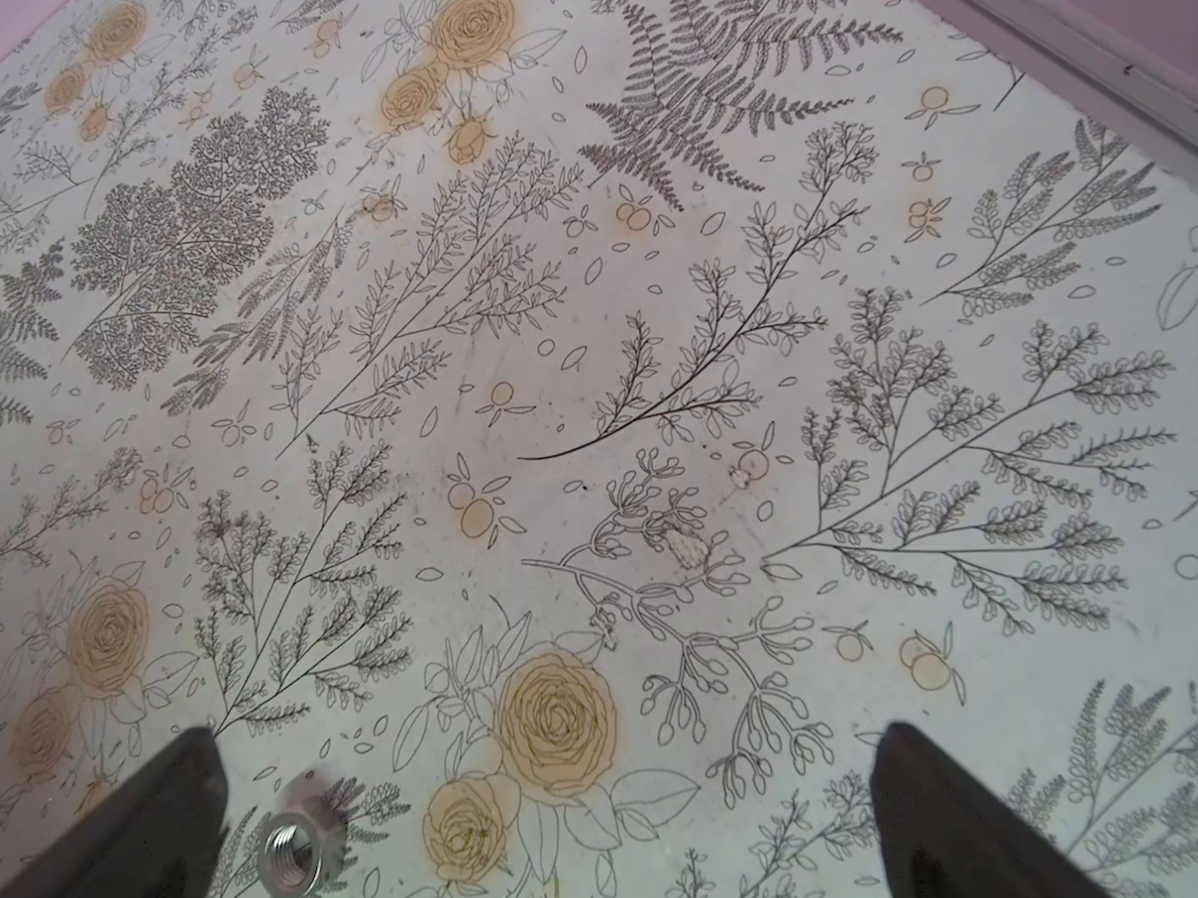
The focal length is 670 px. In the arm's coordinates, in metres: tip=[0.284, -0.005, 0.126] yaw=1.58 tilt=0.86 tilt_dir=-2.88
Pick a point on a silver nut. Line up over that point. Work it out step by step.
Silver nut: at (305, 838)
Spot straight below the gripper: (661, 713)
Gap right in the picture ≈ -0.117 m
Gap up in the picture ≈ -0.038 m
Picture right, in the arm's axes = (cos(yaw), sin(yaw)) = (cos(1.58), sin(1.58)) = (-0.009, 1.000)
Picture up, in the arm's axes = (-sin(yaw), cos(yaw)) = (-1.000, -0.009)
Move = gap right × picture right + gap up × picture up = -0.117 × (-0.009, 1.000) + (-0.038) × (-1.000, -0.009) = (0.039, -0.117) m
Target = tip + move = (0.284, -0.005) + (0.039, -0.117) = (0.323, -0.122) m
Length of the move = √(0.039² + (-0.117)²) = 0.123 m
Lined up before moving (within 0.02 m)? 0.123 ≥ 0.02, so no
